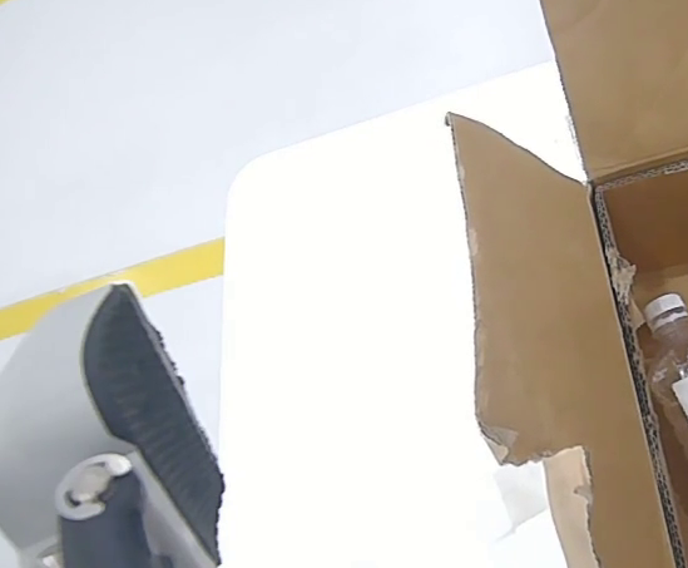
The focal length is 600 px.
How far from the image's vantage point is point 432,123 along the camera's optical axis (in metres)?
0.610

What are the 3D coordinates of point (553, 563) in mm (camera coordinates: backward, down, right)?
(-422, 210, 155)

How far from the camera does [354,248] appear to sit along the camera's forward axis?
1.991 feet

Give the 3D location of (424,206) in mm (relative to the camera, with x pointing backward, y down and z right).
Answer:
(-584, -76, 78)

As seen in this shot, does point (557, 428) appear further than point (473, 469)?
No

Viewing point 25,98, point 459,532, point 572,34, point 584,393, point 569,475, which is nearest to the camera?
point 569,475

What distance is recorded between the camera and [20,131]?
84.48 inches

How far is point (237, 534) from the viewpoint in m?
0.562

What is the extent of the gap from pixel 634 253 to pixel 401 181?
0.840ft

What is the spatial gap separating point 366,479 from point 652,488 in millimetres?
289

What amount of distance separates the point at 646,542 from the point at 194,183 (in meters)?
1.564

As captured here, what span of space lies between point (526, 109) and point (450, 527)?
1.271 ft

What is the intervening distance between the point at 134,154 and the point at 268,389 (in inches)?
55.59

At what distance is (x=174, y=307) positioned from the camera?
1.549m

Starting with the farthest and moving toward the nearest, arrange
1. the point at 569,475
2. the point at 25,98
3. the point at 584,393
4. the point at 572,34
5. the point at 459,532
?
the point at 25,98 > the point at 459,532 > the point at 572,34 > the point at 584,393 > the point at 569,475

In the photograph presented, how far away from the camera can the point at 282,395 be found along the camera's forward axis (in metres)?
0.590

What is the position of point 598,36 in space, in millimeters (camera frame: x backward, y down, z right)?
(-309, -135, 136)

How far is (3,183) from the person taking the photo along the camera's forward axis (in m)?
2.081

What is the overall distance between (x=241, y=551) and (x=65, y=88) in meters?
1.956

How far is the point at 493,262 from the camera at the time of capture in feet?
0.828

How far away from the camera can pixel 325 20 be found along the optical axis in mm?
1668

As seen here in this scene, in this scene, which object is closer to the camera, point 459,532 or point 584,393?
point 584,393

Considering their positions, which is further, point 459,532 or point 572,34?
point 459,532
